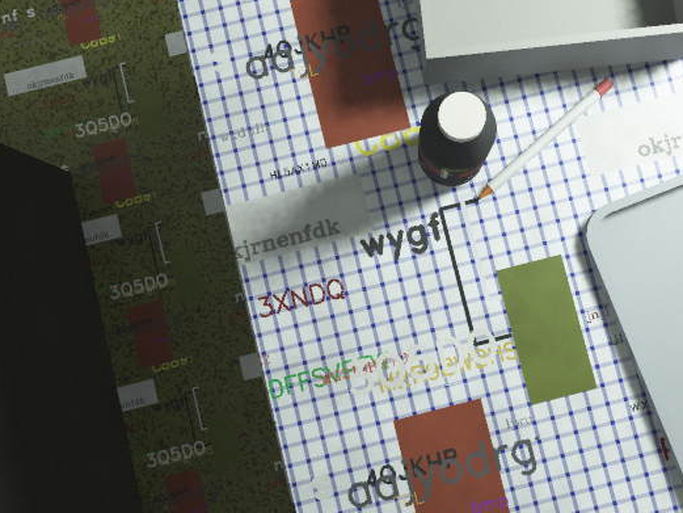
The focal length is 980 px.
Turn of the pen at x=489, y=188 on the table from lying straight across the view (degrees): 41 degrees
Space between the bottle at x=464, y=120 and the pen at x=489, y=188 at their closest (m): 0.010 m
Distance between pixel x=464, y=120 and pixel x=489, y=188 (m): 0.147 m
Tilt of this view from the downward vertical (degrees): 5 degrees
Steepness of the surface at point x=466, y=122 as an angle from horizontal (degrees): 0 degrees
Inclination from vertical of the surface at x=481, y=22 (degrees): 90 degrees
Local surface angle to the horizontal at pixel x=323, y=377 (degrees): 0 degrees
